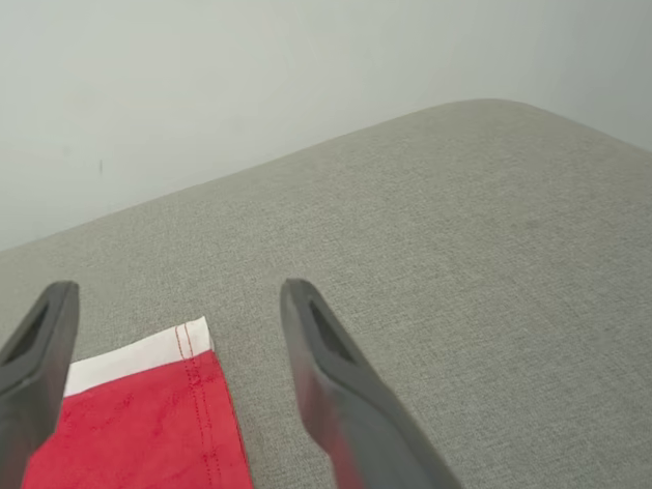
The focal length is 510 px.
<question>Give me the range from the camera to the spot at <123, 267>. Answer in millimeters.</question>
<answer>357 mm</answer>
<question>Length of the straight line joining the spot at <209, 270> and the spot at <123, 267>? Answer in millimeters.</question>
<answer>73 mm</answer>
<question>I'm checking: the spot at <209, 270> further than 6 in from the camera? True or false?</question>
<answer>true</answer>
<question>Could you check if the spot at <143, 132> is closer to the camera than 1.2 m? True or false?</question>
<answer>true</answer>
